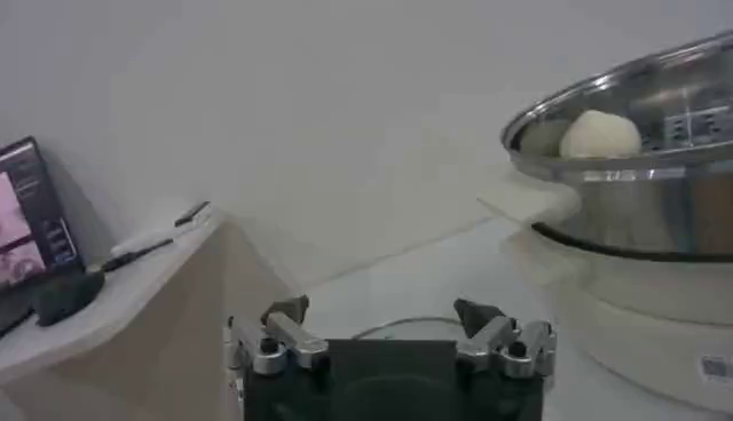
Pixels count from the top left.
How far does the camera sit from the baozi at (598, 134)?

about 382 mm

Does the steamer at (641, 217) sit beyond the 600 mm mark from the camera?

no

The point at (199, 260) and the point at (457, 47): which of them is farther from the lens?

the point at (199, 260)

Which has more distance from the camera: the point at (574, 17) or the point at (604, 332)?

the point at (574, 17)

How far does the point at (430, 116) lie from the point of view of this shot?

about 629 mm

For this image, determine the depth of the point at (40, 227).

about 638 mm

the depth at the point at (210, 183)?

about 666 mm

